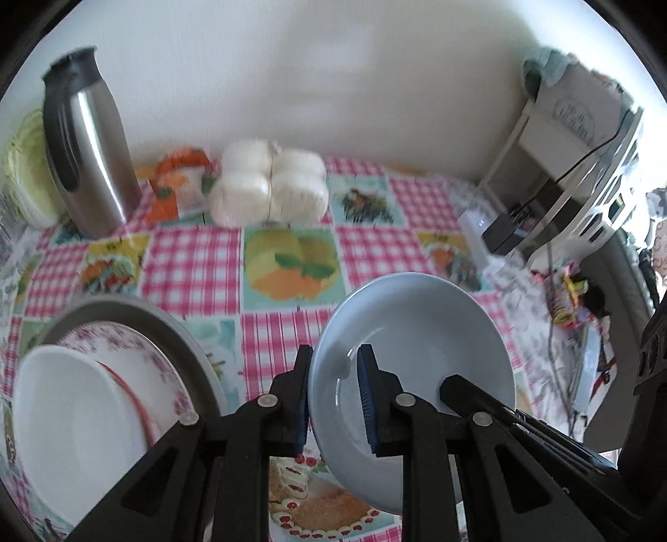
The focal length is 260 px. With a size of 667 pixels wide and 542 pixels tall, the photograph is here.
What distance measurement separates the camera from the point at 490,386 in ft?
0.41

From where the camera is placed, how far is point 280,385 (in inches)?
3.58

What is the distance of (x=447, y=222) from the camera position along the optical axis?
414 millimetres

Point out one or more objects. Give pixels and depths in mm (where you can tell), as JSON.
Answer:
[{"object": "white bowl", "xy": [71, 417]}, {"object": "grey plate", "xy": [175, 325], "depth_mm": 176}, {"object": "pale blue bowl", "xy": [417, 333], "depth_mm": 151}, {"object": "floral plate", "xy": [142, 346], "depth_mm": 164}, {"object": "orange package", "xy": [175, 187], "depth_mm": 268}, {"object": "steel thermos jug", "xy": [88, 154]}]

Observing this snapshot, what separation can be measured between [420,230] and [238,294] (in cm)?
28.6

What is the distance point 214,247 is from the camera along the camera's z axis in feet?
0.92

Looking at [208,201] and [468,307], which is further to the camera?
[208,201]

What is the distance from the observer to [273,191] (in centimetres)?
27.3

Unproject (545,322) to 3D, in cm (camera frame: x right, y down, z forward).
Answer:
(39.1, 6.5, 34.9)

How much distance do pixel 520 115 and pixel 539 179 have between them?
0.977 ft

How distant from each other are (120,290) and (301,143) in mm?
394

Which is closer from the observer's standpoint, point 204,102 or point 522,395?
point 522,395

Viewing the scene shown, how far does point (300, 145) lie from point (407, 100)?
0.23m

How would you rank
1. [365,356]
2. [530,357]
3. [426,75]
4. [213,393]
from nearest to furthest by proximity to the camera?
[365,356]
[213,393]
[530,357]
[426,75]

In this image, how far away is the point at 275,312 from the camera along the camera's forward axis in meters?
0.26

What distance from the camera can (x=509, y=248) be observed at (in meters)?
0.33

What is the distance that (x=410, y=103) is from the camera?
15.22 inches

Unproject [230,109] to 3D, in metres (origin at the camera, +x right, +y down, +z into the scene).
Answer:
(-0.175, -0.305, 0.336)
